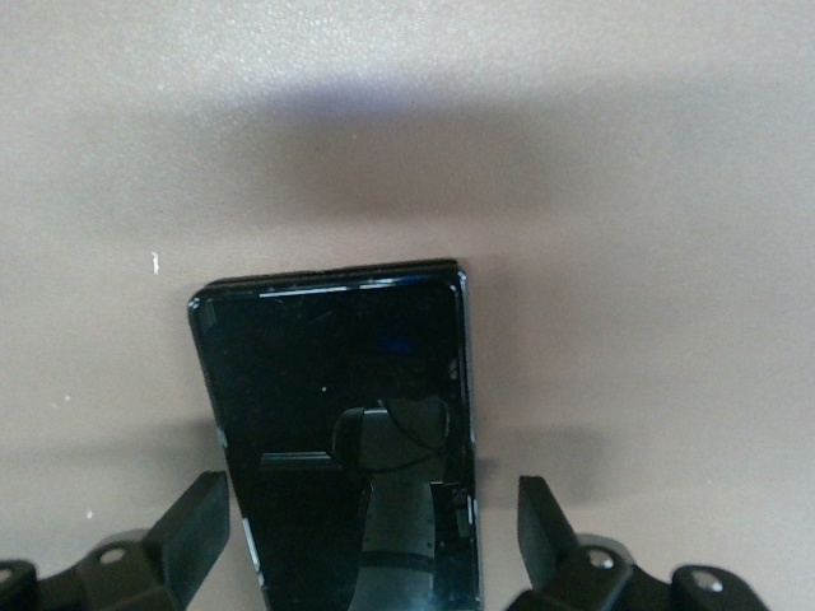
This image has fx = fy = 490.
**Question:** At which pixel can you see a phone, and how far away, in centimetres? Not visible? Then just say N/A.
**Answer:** [338, 432], 13.5 cm

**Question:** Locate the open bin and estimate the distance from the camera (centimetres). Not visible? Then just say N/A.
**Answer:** N/A

